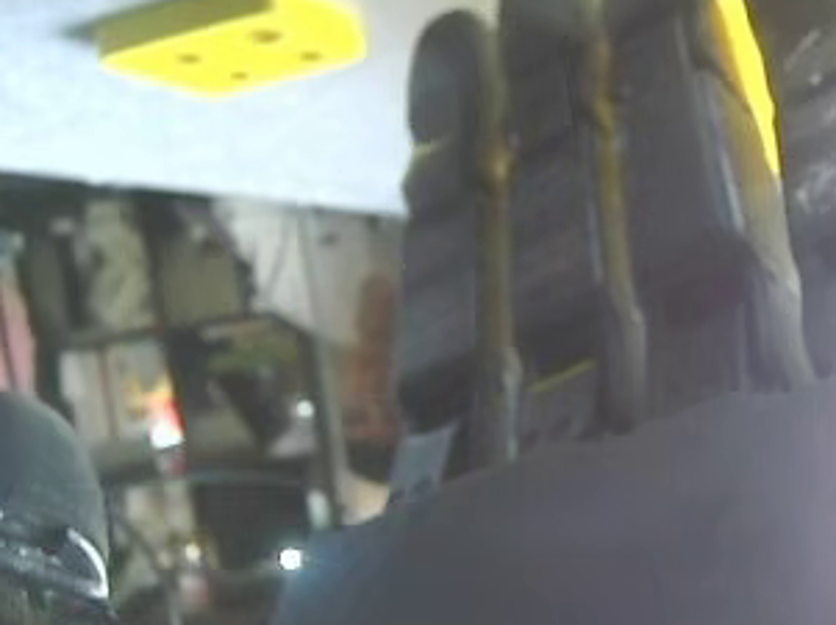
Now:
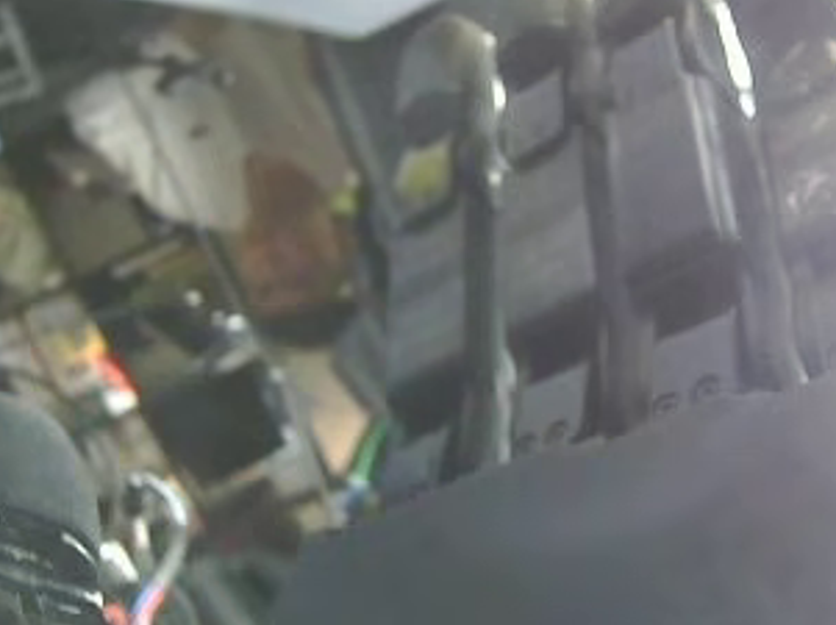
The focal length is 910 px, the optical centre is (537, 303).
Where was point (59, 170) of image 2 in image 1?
[182, 222]
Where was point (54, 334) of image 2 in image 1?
[126, 379]
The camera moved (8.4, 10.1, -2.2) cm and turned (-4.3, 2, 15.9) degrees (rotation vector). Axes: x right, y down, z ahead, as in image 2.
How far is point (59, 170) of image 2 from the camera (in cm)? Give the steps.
Match in image 1: (182, 222)
Lens distortion: small
Corrected for the turn = (182, 222) rotated by (4.3, -2, -15.9) degrees = (125, 259)
Disparity in y = 259 − 170 = 89 px
Pixels from centre = 259 − 303 = -44 px
Depth = (focal length × move down − pixels from centre × move ahead) ÷ disparity = (910 × 10.1 − (-44) × (-2.2)) ÷ 89 = (9191 − 96.8) ÷ 89 = 9094.2 ÷ 89 = 102.2 cm
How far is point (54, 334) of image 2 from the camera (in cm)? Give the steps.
Match in image 1: (126, 379)
Lens distortion: small
Corrected for the turn = (126, 379) rotated by (4.3, -2, -15.9) degrees = (119, 427)
Disparity in y = 427 − 334 = 93 px
Pixels from centre = 427 − 303 = 124 px
Depth = (focal length × move down − pixels from centre × move ahead) ÷ disparity = (910 × 10.1 − 124 × (-2.2)) ÷ 93 = (9191 − (-272.8)) ÷ 93 = 9463.8 ÷ 93 = 101.8 cm
